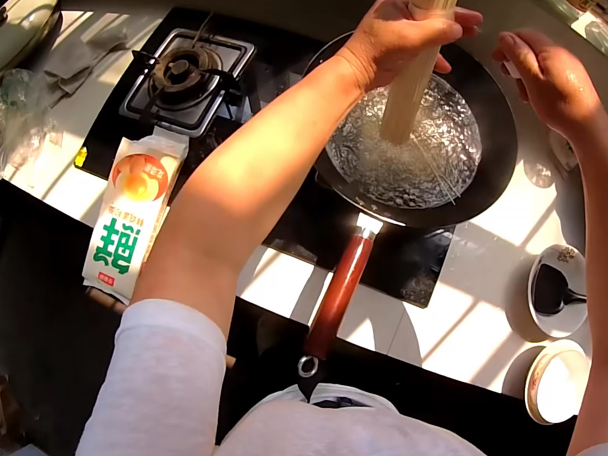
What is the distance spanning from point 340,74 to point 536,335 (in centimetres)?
61.6

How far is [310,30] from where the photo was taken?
55.8 cm

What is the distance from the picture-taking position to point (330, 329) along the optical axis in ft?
1.27

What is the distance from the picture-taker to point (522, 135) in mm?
621

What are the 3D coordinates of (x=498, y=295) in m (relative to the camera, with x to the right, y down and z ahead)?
(0.361, 0.121, 0.573)

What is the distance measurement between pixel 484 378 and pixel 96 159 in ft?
2.77

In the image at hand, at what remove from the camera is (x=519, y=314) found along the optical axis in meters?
0.56

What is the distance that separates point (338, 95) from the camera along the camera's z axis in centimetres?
27.5

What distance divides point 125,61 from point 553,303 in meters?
1.00

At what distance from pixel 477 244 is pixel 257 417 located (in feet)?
1.65

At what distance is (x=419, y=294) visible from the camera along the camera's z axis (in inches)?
22.17

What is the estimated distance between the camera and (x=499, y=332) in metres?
0.56

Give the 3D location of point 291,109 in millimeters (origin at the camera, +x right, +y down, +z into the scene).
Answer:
(-11, -93, 263)

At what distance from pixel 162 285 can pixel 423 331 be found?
463 mm

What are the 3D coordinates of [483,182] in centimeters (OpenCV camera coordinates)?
(26.0, -7.3, 46.4)

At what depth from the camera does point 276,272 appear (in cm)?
57.5

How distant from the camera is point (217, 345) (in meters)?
0.23
